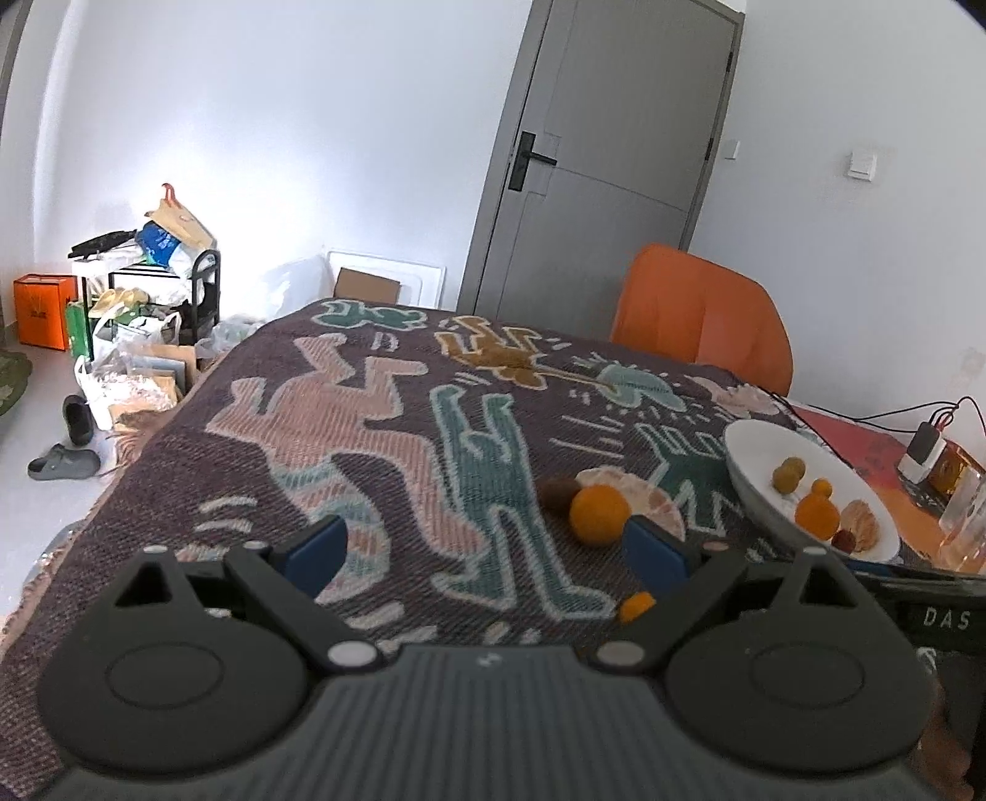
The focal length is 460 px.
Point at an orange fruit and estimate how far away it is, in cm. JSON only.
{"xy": [601, 510], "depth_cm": 25.6}
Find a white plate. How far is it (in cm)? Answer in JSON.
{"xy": [758, 446], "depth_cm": 39.3}
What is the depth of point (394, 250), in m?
1.660
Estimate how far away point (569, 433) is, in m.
0.376
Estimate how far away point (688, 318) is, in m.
0.887
